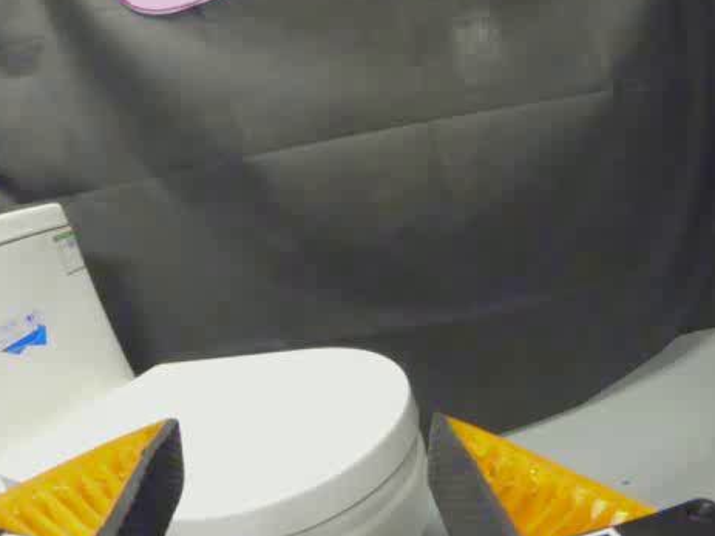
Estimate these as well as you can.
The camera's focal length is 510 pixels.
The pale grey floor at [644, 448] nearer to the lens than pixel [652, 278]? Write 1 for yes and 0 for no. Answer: 1
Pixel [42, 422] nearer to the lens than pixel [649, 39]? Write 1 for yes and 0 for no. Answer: 1
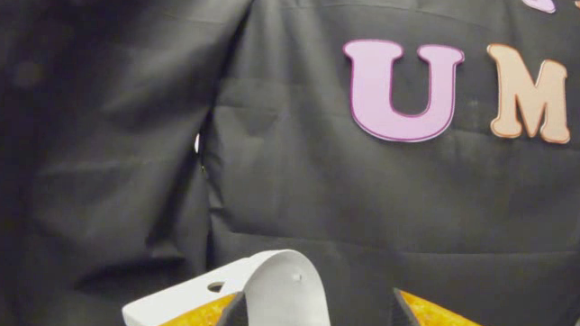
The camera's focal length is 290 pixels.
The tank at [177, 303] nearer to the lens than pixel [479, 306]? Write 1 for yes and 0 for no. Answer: 1
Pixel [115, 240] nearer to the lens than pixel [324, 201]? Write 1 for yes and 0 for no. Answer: 1
